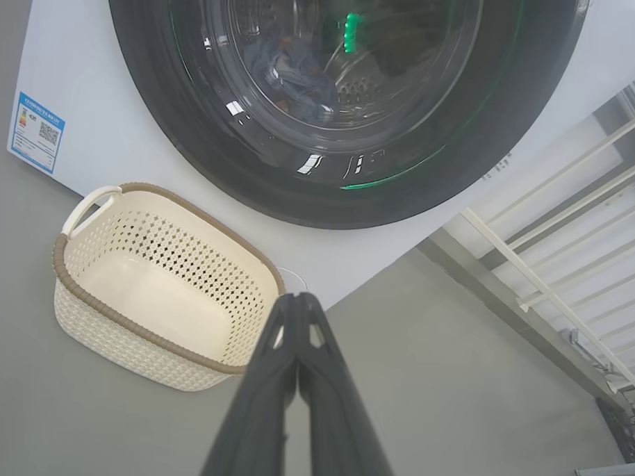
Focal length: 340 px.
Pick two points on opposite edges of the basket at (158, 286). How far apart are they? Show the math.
Physical size: about 23.5 cm
Endpoints: (119, 364), (199, 209)
Size in the image = sqrt((199 - 119)^2 + (364 - 209)^2) = 174 px
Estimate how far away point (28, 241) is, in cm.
46.1
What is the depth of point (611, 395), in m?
1.867
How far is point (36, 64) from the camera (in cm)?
39.9
